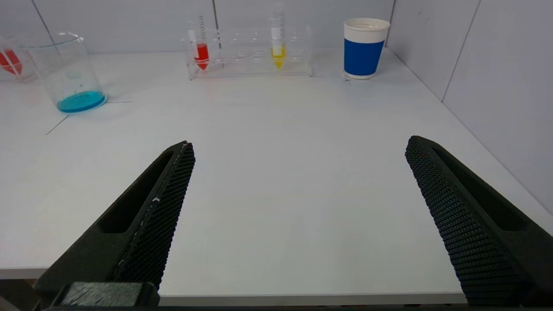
Depth estimate for the spot at pixel <198, 29>, please. Answer in inches. Just the number.
19
How far away from the viewer does the spot at pixel <306, 45> sit? Answer in inches. Just the number.
24
Distance from the spot at pixel <472, 126> to the spot at pixel <306, 45>? Answer in inches. Just the number.
15
Judging from the image, how far is the spot at pixel <457, 239> from the spot at pixel <198, 29>? Answer in inches. Just the number.
20
How much farther into the scene does the spot at pixel <403, 20> lie than the spot at pixel <472, 126>? Answer in inches. Just the number.
8
Where along the depth axis is the spot at pixel <457, 239>, counting from the camera? Answer in inches. Just the number.
3
How far is the spot at pixel <165, 229> from me, looking through this camera? Answer in inches. Just the number.
4
Distance of the spot at pixel <280, 132> from the lens? Answer in inches. Just the number.
15
